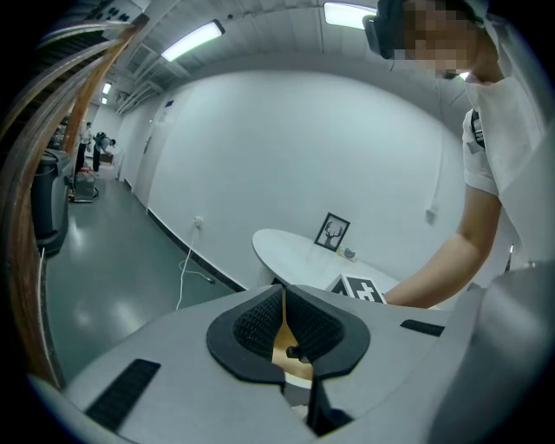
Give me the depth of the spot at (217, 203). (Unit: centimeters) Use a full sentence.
Looking through the camera, the spot at (217, 203) is about 106.7 centimeters away.

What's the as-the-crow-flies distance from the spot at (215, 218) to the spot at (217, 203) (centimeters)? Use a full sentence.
Measured in 3D, the distance from the spot at (215, 218) to the spot at (217, 203) is 13.1 centimeters.

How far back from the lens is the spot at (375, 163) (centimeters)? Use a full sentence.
Looking through the camera, the spot at (375, 163) is about 73.8 centimeters away.

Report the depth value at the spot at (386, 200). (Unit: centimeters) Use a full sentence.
The spot at (386, 200) has a depth from the camera of 73.4 centimeters.

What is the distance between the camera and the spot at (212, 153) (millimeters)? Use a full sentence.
From the viewpoint of this photo, the spot at (212, 153) is 1074 millimeters away.

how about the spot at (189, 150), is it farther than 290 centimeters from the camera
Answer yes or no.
No.

